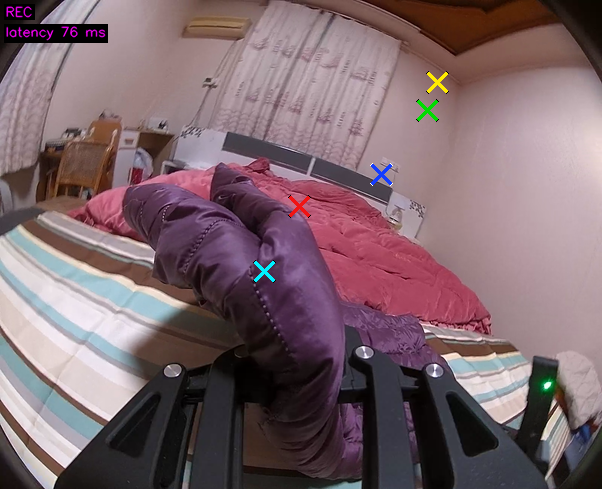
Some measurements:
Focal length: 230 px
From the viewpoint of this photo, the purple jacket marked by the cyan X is 7 cm away.
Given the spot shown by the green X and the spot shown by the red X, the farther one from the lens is the spot shown by the green X.
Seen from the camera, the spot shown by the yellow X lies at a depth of 186 cm.
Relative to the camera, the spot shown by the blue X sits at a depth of 229 cm.
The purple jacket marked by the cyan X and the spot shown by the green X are 295 cm apart.
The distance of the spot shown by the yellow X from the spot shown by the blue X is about 152 cm.
